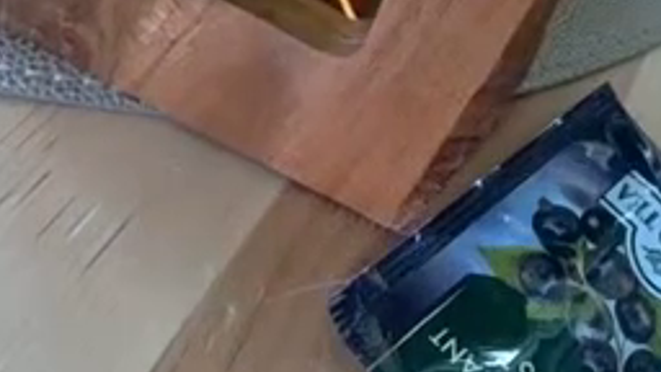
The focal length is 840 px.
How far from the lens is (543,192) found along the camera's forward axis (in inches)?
5.83

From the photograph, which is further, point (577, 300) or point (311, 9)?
point (577, 300)

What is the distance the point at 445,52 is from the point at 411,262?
0.042 meters

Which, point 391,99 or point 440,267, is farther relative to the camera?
point 440,267

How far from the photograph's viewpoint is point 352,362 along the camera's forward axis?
13.0 centimetres

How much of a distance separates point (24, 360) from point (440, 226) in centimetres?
6.6

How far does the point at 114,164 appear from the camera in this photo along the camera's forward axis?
0.454 feet

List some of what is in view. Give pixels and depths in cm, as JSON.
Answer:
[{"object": "wooden tray", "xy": [396, 68], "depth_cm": 11.2}, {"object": "black blackcurrant tea packet", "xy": [587, 313], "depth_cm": 13.9}]

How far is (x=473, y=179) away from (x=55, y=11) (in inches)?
2.76

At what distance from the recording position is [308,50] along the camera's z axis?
0.118 meters

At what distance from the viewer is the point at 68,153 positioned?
0.138m

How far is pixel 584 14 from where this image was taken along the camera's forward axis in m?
0.174

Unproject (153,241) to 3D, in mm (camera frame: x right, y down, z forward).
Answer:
(-26, 9, 134)

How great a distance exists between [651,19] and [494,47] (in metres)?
0.092

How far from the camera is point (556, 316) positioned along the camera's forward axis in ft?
0.450

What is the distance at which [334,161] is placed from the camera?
13.2 cm

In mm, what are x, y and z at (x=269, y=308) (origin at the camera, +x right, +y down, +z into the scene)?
(-9, 19, 132)
